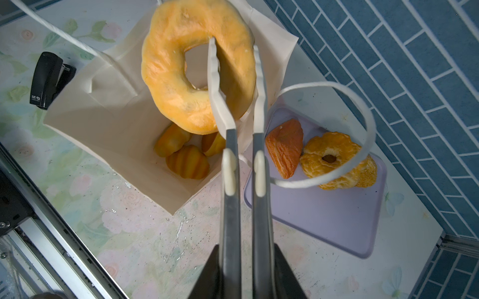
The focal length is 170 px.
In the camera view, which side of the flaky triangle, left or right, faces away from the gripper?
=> Right
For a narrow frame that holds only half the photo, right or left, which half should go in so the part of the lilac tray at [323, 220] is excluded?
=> Left
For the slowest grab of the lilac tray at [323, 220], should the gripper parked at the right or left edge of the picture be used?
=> Left
